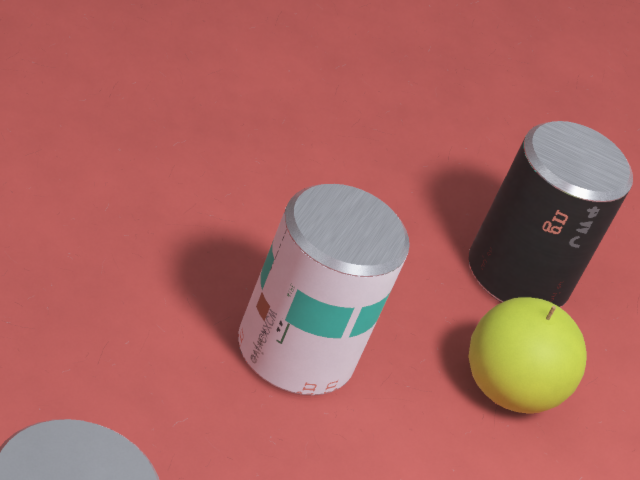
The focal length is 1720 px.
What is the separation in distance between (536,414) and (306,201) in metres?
0.21

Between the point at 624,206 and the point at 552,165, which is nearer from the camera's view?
the point at 552,165

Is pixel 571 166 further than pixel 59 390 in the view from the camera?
Yes

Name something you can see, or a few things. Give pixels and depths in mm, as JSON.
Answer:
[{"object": "can", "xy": [550, 213], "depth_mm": 1076}]

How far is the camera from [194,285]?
1.06 m

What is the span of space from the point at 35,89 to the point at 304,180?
19.0cm

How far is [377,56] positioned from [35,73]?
10.71 inches

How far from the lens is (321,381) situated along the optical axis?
1.01m

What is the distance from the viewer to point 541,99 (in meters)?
1.32

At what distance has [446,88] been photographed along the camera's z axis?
129.3cm

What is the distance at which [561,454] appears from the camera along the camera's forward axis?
1050 millimetres

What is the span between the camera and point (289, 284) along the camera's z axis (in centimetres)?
96.9

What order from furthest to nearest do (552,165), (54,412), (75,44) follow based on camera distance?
(75,44)
(552,165)
(54,412)

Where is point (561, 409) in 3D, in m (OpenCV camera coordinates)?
(0.151, 0.106, 1.079)

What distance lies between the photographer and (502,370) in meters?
1.03

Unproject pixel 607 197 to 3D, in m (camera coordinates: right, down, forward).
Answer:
(0.179, -0.026, 1.069)

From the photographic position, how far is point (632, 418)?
1.09 m

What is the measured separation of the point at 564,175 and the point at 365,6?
0.33m
